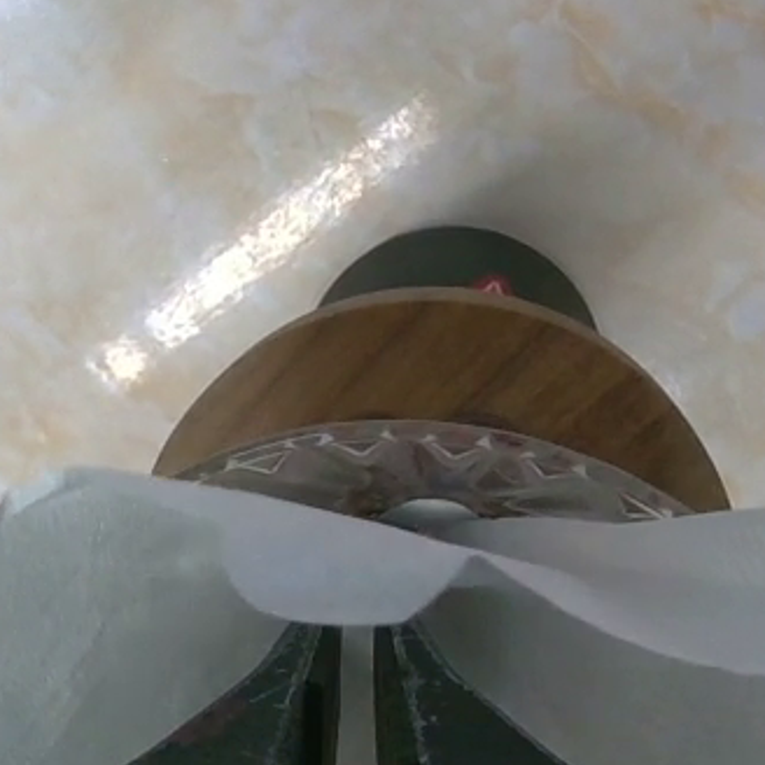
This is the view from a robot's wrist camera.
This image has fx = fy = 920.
the dripper @ (439, 399) side relative to gripper (left/right) = right
